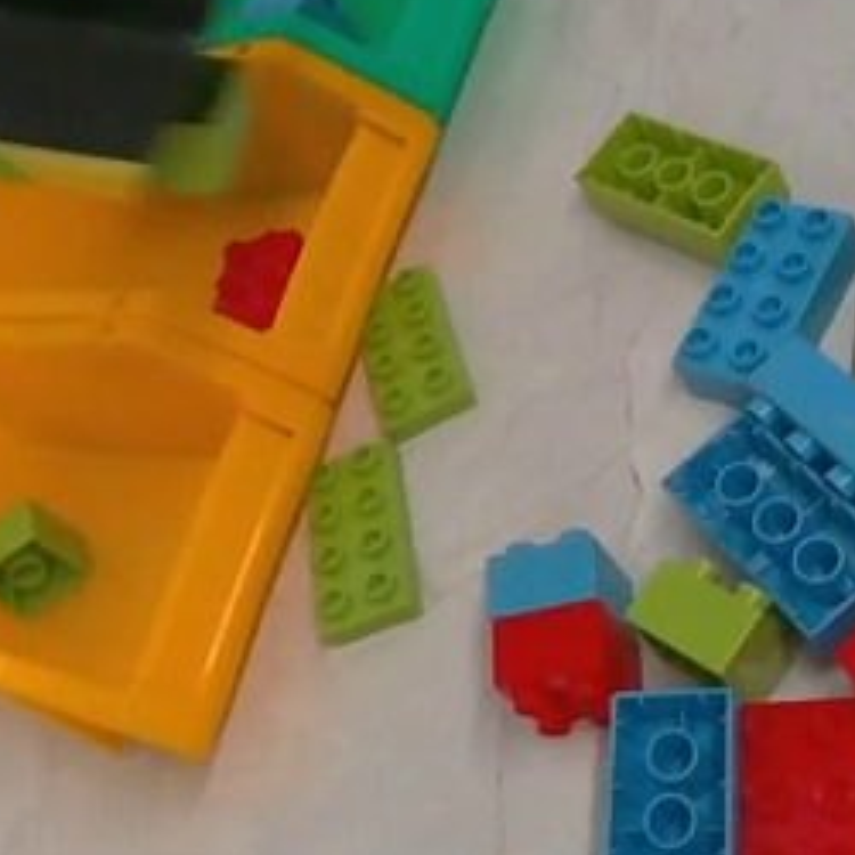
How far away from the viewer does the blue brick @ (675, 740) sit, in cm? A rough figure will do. 34 centimeters
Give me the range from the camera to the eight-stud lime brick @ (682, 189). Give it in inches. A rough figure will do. 17 inches
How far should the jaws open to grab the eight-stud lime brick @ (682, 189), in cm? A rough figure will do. 4 centimeters
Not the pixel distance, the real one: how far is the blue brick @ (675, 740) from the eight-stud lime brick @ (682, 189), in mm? 180 millimeters
